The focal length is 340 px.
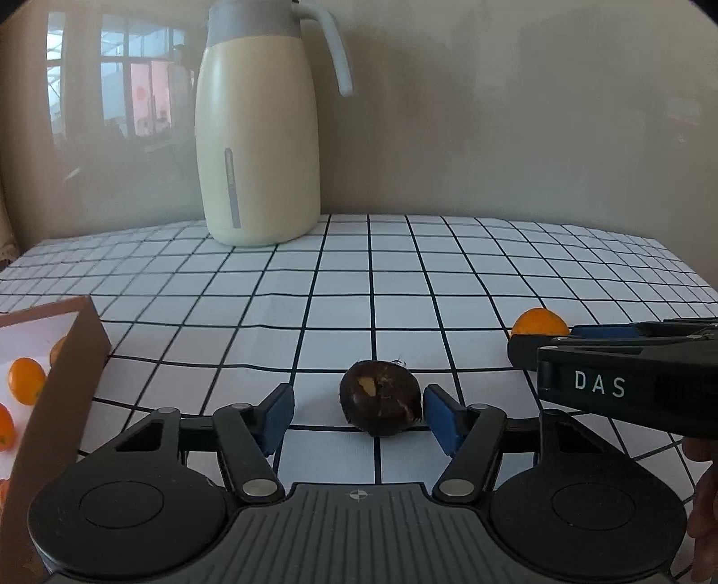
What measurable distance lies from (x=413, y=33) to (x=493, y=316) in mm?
340

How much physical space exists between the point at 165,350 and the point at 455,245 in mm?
284

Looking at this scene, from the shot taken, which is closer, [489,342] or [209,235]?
[489,342]

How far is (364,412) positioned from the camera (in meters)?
0.145

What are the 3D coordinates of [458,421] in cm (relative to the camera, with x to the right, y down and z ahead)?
(3.1, 3.5, 9.8)

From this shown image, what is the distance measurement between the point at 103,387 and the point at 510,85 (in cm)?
51.5

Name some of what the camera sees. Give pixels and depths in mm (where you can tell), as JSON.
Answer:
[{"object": "brown box", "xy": [59, 387]}, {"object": "cream jug", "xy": [258, 135], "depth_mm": 268}, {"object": "dark brown fruit", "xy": [380, 398], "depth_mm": 145}]

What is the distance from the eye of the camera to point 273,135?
0.274m

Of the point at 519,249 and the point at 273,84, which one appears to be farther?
the point at 519,249

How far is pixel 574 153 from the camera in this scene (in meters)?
0.364

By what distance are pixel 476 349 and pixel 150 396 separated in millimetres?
206

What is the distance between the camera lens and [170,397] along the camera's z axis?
0.169 metres

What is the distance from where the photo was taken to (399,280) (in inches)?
10.89

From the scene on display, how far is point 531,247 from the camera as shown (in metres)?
0.342

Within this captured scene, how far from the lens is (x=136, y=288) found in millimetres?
268

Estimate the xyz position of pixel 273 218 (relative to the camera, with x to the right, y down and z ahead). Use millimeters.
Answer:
(-84, -89, 313)

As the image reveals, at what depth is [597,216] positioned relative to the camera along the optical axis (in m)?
0.415
